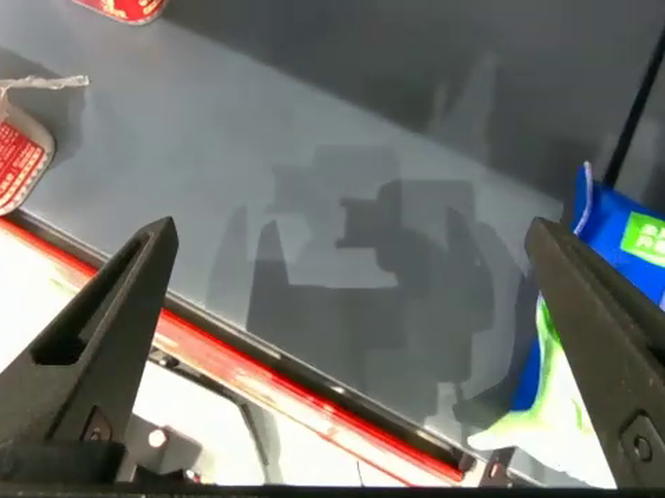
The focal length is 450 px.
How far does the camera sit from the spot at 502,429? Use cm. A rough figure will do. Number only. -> 18
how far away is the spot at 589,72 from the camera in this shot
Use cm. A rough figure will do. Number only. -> 25
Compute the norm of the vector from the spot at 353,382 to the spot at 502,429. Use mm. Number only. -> 65
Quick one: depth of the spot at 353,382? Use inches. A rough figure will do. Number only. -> 8
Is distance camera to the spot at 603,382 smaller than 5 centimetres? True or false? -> false
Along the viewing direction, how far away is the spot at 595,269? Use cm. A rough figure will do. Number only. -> 10
